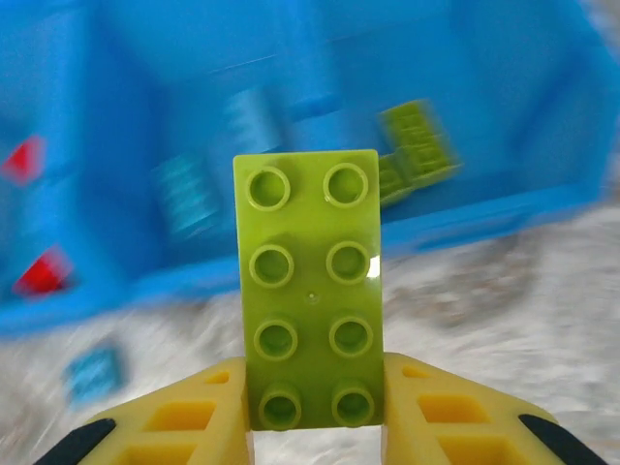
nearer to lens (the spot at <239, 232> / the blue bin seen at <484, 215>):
The spot at <239, 232>
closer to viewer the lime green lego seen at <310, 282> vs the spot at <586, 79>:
The lime green lego seen at <310, 282>
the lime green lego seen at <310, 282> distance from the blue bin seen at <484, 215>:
17.7 centimeters
